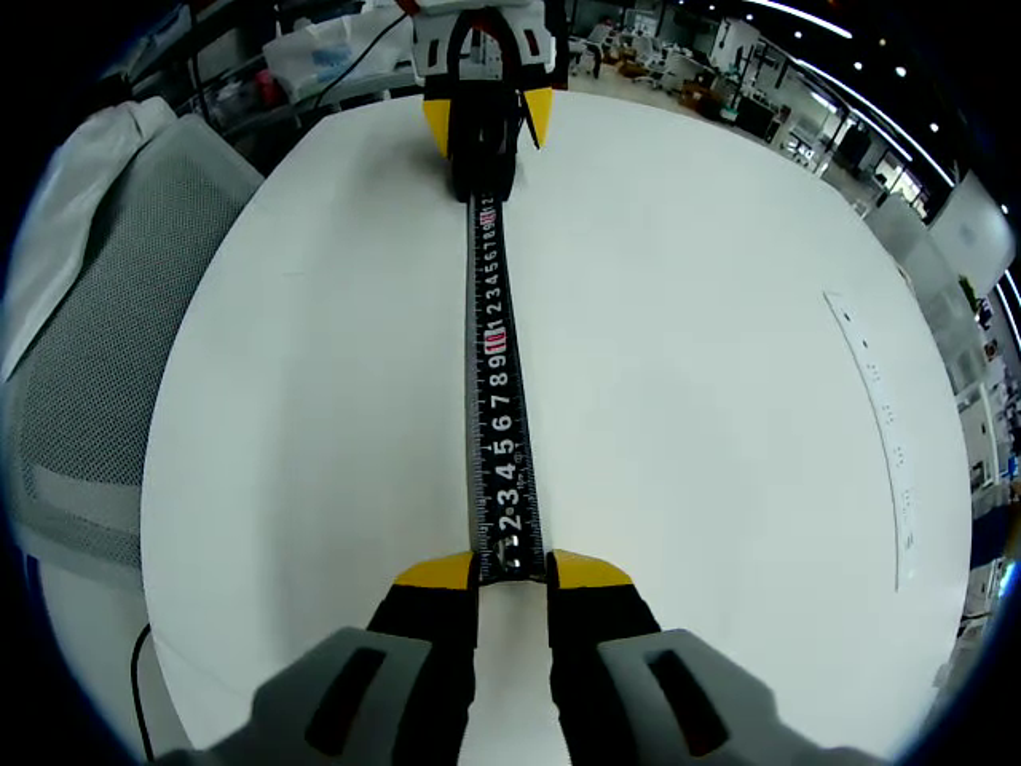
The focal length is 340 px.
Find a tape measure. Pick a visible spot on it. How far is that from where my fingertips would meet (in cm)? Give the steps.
Where the fingertips would meet: pixel (527, 548), depth ≈ 12.5 cm
Tape measure: pixel (501, 471), depth ≈ 12.8 cm
Forward = object depth - fingertip depth = 12.8 - 12.5 = 0.3 cm
Right of the fingertips ≈ -1.0 cm
Down from the fingertips ≈ -3.2 cm
Distance = √(forward² + right² + down²) = √(0.3² + (-1.0)² + (-3.2)²) = 3.4 cm
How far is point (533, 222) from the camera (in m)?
0.210
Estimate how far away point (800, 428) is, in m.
0.158
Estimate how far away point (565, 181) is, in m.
0.238
